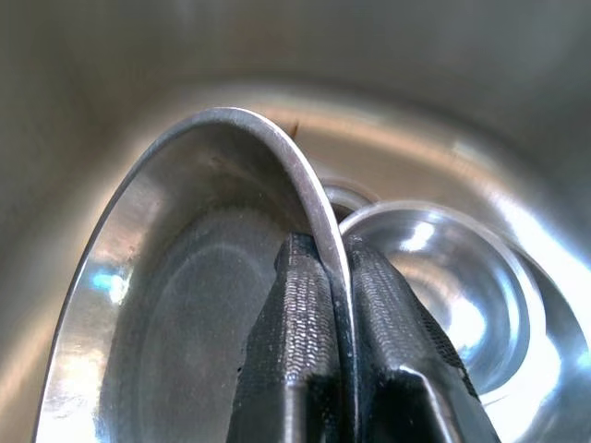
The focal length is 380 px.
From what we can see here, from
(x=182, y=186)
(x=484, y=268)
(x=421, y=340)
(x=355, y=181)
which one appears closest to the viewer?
(x=421, y=340)

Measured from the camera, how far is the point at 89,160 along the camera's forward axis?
285 millimetres

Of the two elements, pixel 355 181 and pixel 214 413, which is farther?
pixel 355 181

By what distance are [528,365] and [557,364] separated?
0.04 metres

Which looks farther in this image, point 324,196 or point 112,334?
point 112,334

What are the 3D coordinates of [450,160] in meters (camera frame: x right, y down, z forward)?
(0.137, -0.050, 0.338)

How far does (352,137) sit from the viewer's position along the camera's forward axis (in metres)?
0.35

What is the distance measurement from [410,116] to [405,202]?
0.302 ft

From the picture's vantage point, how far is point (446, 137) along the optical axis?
339 mm

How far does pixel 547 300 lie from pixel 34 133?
37.3cm

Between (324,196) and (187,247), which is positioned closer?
(324,196)

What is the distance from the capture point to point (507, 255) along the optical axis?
0.881 ft

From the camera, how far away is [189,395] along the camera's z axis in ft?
0.52

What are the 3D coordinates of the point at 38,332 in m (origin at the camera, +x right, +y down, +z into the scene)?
(-0.173, 0.078, 0.248)

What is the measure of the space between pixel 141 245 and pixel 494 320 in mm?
240

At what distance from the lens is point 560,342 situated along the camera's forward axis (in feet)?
0.85

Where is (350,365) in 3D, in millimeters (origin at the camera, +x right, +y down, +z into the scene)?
(9, 27, 66)

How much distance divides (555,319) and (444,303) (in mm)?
76

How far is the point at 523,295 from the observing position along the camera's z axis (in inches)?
10.15

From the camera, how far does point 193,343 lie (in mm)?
163

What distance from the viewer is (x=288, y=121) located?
35.4 cm

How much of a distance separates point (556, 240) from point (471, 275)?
79 mm

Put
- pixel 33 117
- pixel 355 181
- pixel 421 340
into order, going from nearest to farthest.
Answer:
pixel 421 340
pixel 33 117
pixel 355 181
